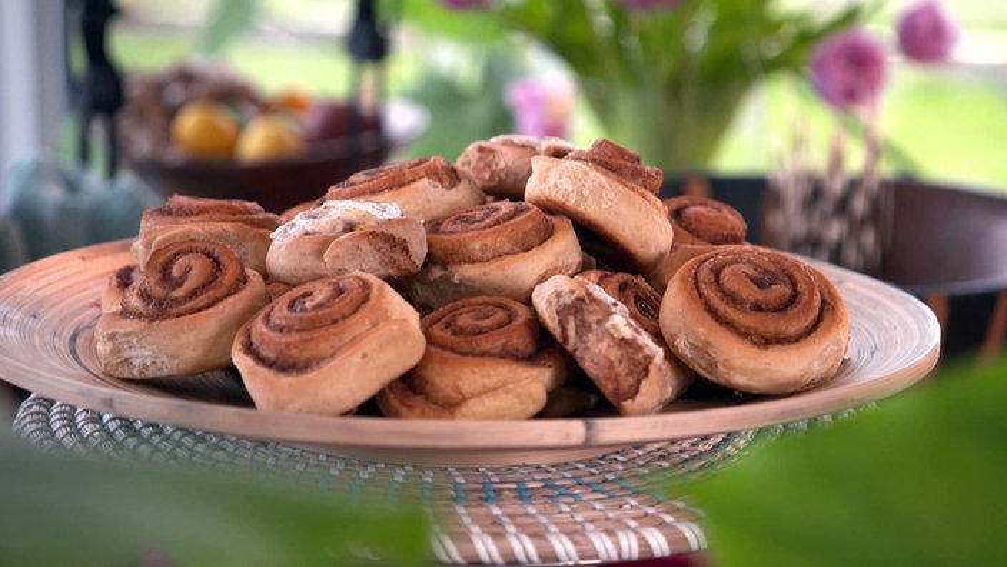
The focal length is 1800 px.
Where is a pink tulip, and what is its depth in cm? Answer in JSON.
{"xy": [848, 69], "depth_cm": 133.1}
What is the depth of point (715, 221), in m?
0.841
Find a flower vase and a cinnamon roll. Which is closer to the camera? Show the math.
Flower vase: at (670, 120), depth ≈ 152.5 cm
Cinnamon roll: at (328, 345), depth ≈ 71.1 cm
Comparison: 71.1 < 152.5
Closer: cinnamon roll
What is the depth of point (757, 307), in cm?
74.8
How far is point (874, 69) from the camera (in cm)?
132.9
